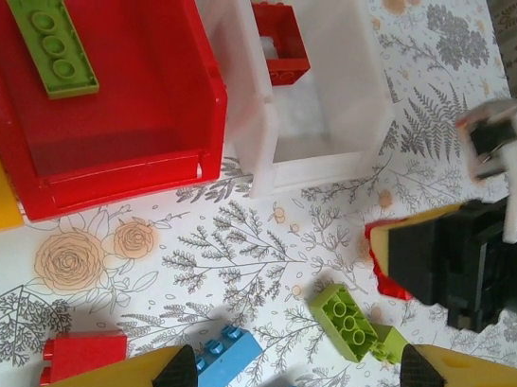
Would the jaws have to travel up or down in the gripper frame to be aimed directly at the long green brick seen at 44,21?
up
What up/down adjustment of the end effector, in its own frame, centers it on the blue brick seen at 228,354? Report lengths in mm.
down 117
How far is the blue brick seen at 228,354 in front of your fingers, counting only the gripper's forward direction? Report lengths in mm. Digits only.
120
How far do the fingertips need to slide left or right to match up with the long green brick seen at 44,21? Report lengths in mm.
left 166
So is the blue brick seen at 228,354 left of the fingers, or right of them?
left
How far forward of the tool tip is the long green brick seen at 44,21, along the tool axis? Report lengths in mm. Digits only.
205
